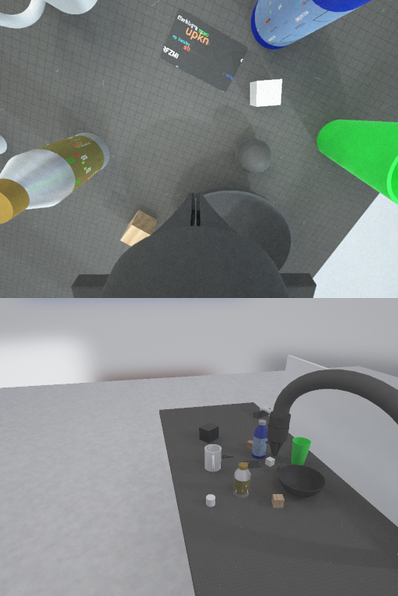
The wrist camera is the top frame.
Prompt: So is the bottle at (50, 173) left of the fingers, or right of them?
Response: Confirmed: left.

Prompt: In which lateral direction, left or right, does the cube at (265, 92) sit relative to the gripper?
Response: It's right for the cube at (265, 92).

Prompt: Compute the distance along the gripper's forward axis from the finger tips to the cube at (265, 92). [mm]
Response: Something like 81 mm.

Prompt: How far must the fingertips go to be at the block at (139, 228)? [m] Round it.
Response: 0.14 m, roughly.

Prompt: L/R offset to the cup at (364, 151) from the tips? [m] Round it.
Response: It's 0.15 m to the right.

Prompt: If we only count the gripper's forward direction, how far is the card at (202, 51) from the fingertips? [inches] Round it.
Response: 4 in from the fingertips.

